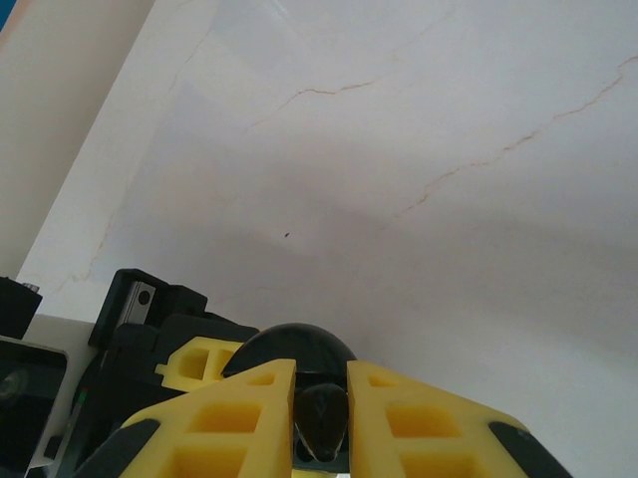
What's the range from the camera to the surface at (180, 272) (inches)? 13.6 inches
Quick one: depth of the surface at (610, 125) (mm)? 188 millimeters
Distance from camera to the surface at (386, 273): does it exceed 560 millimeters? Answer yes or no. no
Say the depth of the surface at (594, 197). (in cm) 18.2 centimeters
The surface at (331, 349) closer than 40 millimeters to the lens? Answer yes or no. no
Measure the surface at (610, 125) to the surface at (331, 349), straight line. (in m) 0.182 meters
